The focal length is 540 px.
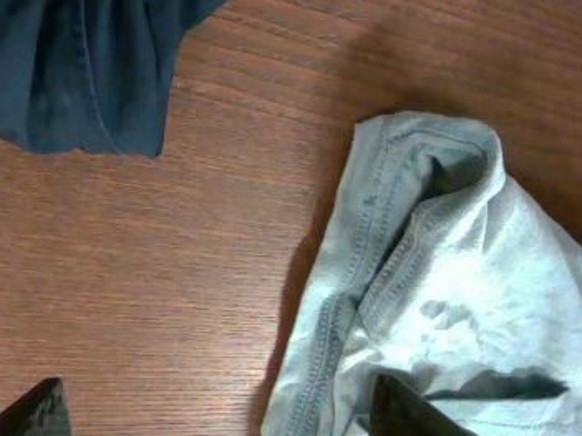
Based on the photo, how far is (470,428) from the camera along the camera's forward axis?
0.762ft

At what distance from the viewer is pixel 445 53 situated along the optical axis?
199 mm

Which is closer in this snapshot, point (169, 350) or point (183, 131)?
point (183, 131)

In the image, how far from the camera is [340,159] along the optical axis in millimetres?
199

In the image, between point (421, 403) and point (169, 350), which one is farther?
point (169, 350)

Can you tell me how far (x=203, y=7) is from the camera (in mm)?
139

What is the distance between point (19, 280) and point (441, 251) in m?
0.140

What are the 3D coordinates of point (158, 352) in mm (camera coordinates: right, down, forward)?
(-50, 51, 199)

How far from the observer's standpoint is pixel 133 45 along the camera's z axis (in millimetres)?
131

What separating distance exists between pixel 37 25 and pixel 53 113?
24 mm

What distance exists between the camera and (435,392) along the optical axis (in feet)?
0.744

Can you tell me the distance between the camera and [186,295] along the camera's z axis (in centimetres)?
19.5

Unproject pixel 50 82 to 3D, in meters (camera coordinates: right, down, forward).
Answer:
(-0.061, -0.035, 0.130)

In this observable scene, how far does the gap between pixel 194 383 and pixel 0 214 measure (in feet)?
0.324

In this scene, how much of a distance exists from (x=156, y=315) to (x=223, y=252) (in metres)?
0.034

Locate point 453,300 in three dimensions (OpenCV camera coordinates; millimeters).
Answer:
(57, 30, 202)

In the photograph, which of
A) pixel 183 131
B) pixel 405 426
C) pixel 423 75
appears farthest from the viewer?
pixel 423 75

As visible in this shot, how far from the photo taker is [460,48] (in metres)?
0.201

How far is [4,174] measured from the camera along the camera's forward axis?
15.8 centimetres

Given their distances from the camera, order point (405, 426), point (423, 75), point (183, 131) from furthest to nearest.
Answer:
1. point (423, 75)
2. point (183, 131)
3. point (405, 426)

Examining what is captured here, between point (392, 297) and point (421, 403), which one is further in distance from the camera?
point (392, 297)

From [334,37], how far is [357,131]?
0.034 meters

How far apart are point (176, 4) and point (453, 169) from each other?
0.108 metres
